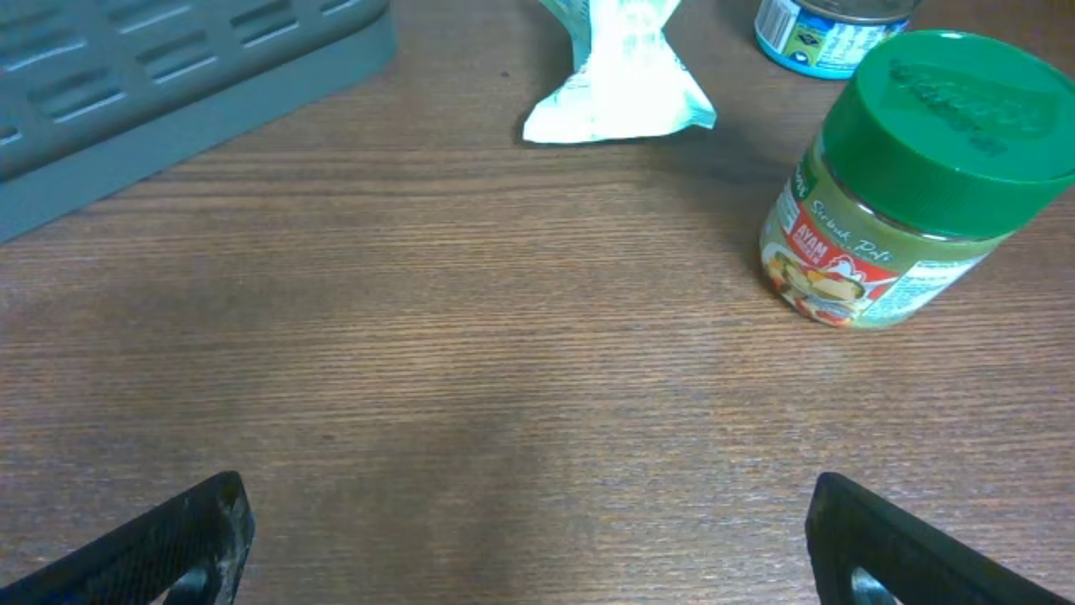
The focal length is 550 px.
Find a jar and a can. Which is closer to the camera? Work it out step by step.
Jar: pixel (938, 160), depth ≈ 14.4 cm
Can: pixel (818, 34), depth ≈ 27.3 cm
Depths: 14.4 < 27.3
Closer: jar
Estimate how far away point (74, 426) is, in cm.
18.8
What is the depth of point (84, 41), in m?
0.187
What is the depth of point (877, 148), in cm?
15.4
